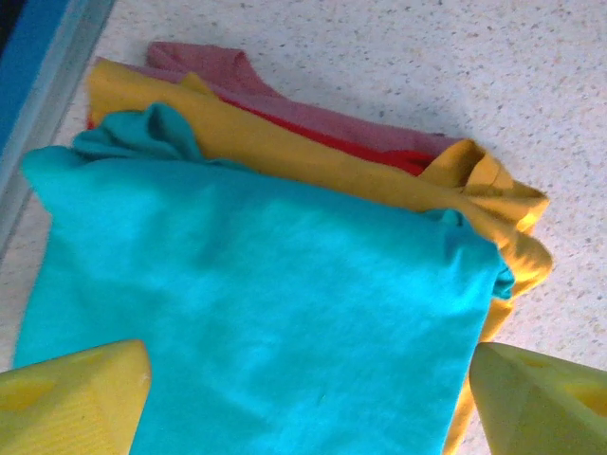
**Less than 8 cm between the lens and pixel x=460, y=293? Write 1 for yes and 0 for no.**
0

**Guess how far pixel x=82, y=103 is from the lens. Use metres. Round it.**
0.27 m

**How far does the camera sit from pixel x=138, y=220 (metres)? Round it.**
0.16 m

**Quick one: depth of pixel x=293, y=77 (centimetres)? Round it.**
28 cm

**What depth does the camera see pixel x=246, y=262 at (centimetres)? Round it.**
16 cm

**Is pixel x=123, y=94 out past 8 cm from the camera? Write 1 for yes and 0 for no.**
1

